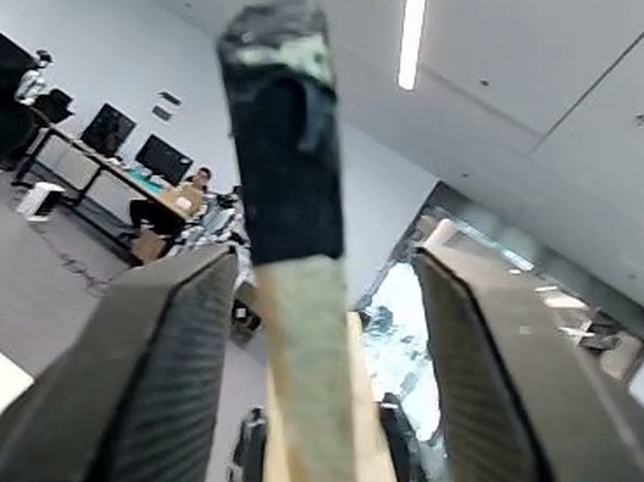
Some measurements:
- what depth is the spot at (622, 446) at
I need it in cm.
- 5.2 cm, roughly.
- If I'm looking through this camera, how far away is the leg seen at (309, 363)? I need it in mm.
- It's about 68 mm away.
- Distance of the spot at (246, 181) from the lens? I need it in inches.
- 2.5 in from the camera.
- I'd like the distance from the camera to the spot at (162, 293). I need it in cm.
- The spot at (162, 293) sits about 7.4 cm away.
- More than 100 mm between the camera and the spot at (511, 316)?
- No
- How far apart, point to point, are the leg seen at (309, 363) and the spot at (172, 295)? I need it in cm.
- It's about 2.2 cm.
